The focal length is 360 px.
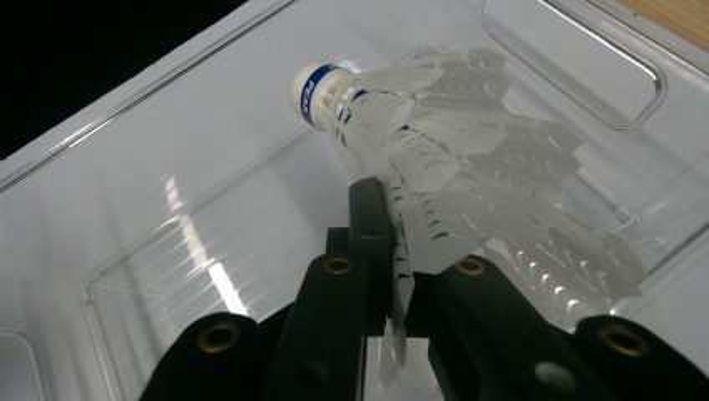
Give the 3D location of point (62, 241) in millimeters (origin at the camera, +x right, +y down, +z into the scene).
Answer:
(-179, 25, 222)

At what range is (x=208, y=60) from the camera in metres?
0.26

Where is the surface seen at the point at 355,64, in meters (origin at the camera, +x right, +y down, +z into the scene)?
(0.001, -0.087, 0.233)

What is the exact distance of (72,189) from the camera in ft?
0.78

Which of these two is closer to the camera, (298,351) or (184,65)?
(298,351)

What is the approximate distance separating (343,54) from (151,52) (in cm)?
15.3

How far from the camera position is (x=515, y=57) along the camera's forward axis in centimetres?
21.3

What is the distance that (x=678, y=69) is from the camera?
0.630 ft

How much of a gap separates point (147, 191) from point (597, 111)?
0.26 meters

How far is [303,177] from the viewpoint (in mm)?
207

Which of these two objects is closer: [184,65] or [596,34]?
[596,34]

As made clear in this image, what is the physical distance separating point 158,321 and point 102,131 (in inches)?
5.75

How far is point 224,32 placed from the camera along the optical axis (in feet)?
0.87

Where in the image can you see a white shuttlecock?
(452, 167)

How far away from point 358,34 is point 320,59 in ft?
0.10

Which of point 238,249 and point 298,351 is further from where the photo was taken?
point 238,249

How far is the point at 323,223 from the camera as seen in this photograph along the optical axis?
0.637 ft

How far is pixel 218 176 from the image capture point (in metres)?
0.22
